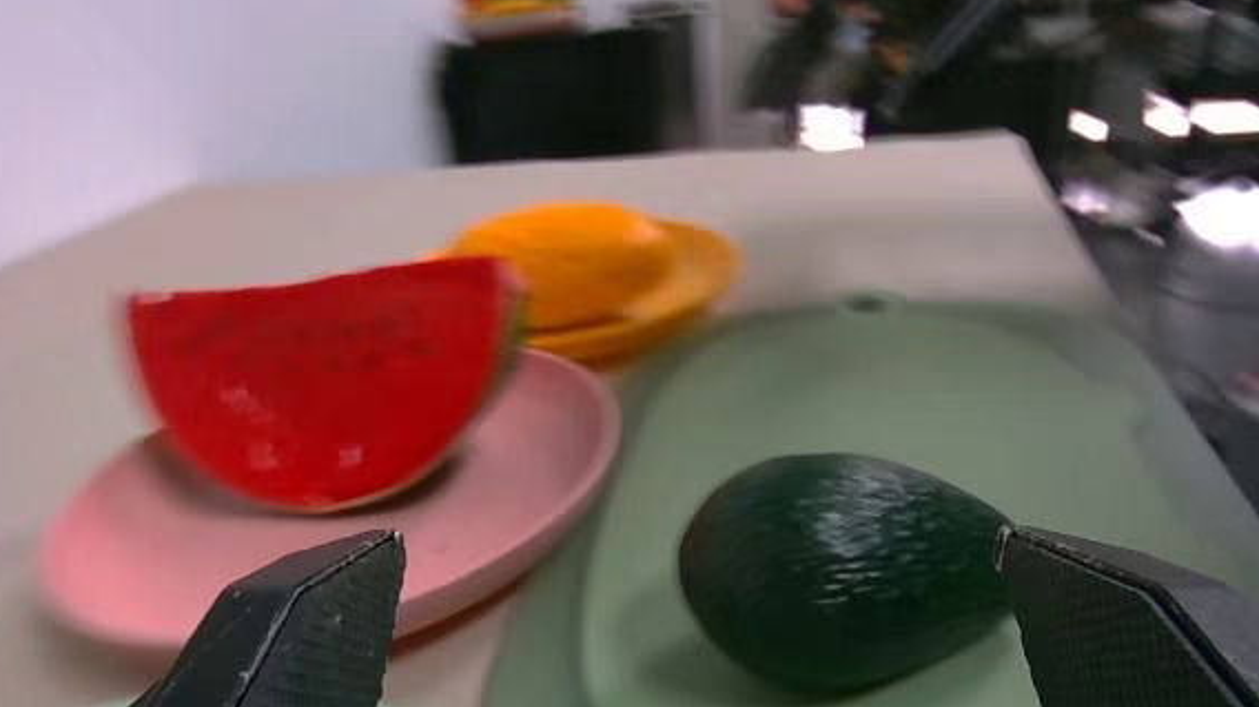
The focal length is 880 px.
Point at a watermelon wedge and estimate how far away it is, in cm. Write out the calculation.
Position in the image: (320, 395)
Edge pixels: (320, 280), (346, 506)
Apparent size = sqrt((346 - 320)^2 + (506 - 280)^2) = 227 px
True size: about 7.9 cm
Depth = focal length * true size / apparent size = 880 * 7.9 / 227 = 30.6 cm
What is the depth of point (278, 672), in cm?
6.9
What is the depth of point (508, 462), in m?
0.310
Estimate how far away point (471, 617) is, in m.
0.250
